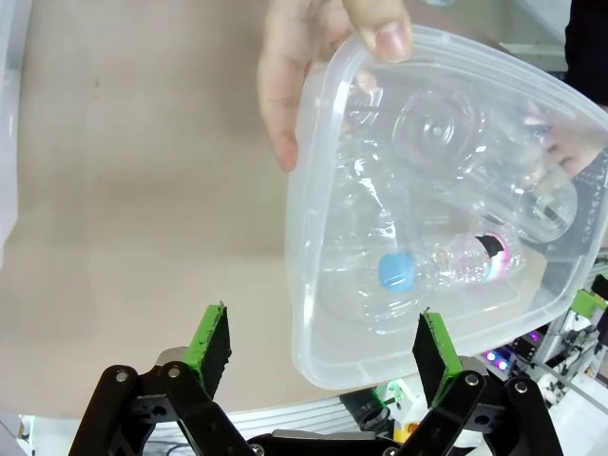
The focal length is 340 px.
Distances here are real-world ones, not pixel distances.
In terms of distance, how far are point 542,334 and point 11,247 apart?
1.907m

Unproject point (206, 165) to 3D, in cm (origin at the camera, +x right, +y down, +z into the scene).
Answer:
(-9.7, -6.7, 32.9)

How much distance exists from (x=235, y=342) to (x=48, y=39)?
0.403 metres

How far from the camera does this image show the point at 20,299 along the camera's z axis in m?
0.286

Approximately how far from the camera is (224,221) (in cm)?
35.6

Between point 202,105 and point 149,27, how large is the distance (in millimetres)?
97

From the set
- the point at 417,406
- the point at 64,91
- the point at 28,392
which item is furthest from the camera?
the point at 417,406

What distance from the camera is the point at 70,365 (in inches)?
13.12

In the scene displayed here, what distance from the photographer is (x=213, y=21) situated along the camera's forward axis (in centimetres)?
28.0

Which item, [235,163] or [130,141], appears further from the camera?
[235,163]

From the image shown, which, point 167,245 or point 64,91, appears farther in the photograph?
point 167,245

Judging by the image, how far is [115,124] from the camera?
0.918 ft

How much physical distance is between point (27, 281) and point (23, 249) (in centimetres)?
3.8

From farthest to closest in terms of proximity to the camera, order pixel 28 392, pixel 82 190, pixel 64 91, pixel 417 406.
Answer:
pixel 417 406, pixel 28 392, pixel 82 190, pixel 64 91

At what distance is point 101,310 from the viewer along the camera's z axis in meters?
0.331

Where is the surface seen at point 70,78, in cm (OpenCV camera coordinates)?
(-21.8, -14.4, 24.5)

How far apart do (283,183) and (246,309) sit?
156 mm

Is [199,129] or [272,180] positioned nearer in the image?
[199,129]

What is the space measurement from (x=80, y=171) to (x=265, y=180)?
7.54 inches

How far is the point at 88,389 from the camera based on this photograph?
353 millimetres

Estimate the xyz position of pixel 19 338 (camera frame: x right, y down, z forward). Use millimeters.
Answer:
(-342, 127, 296)

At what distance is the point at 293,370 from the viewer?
468 millimetres

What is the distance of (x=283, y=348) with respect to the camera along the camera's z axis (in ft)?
1.463
